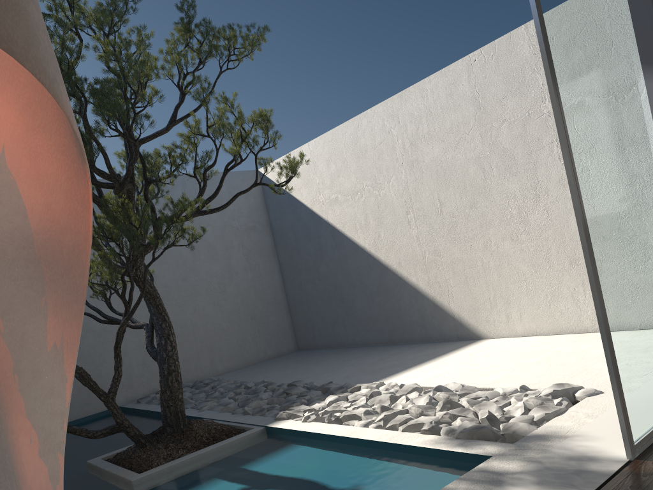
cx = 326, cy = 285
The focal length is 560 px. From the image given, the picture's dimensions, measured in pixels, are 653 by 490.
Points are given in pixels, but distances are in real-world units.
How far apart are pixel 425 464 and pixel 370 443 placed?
0.50m

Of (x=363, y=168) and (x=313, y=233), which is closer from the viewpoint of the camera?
(x=363, y=168)

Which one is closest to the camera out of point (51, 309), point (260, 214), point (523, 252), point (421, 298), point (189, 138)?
point (51, 309)

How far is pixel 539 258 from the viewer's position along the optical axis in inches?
204

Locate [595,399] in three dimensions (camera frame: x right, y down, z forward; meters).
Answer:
(1.48, 0.62, 3.10)

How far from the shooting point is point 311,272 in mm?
7839

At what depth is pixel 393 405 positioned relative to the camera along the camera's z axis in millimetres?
3859

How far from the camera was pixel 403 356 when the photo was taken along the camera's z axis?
585 centimetres

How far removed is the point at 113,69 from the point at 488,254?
3.90 meters

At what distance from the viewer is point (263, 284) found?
26.9 ft

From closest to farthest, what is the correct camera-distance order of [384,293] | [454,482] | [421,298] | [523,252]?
[454,482] → [523,252] → [421,298] → [384,293]

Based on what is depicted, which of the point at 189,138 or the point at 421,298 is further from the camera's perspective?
the point at 421,298

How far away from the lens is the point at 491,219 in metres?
5.50

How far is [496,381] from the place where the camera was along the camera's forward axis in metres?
3.97

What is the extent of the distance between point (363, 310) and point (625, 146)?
4753 mm

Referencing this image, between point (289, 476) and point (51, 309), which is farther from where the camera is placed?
point (289, 476)

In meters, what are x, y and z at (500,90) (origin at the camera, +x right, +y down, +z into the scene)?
(1.60, -1.80, 5.20)

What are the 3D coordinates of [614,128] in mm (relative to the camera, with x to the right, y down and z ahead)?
(1294, -707, 2534)

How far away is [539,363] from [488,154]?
220 cm

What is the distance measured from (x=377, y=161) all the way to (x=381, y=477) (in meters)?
4.45

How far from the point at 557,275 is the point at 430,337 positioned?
172cm

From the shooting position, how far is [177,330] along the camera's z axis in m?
7.31

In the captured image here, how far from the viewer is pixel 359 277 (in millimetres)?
7108
